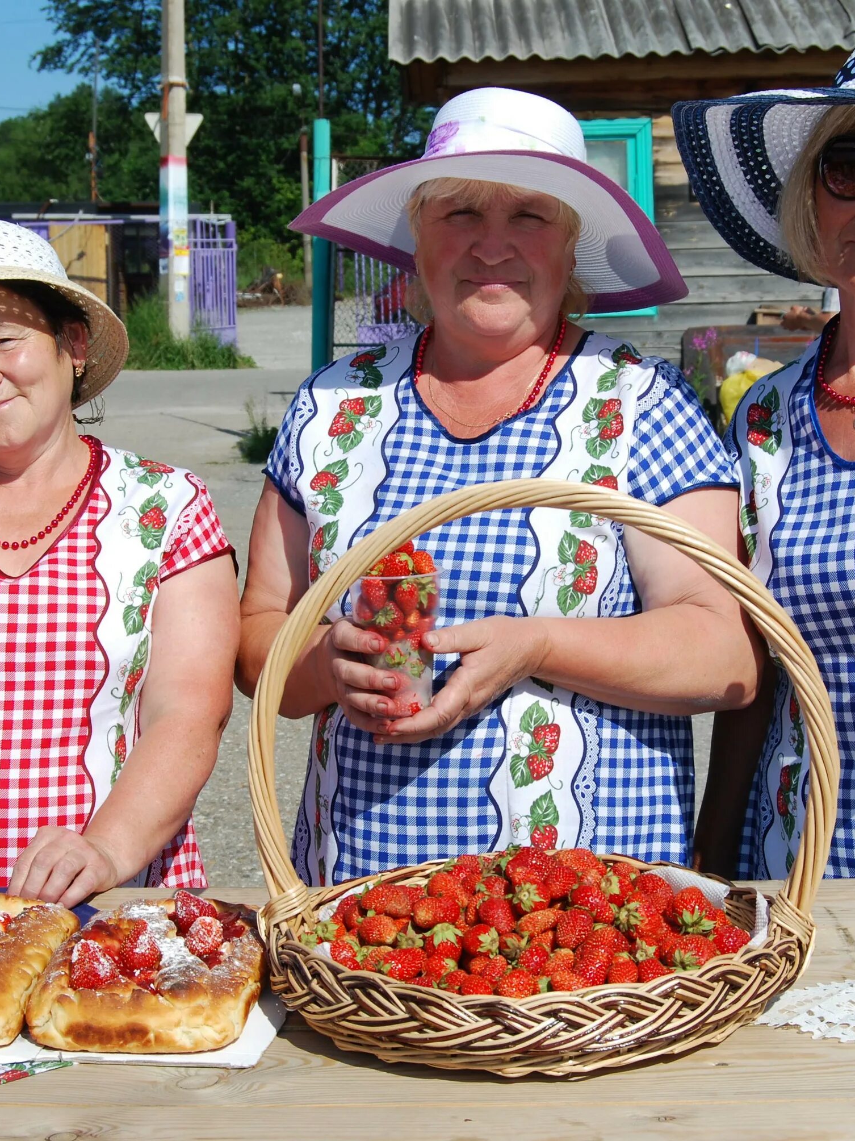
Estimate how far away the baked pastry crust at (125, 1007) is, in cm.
170.7
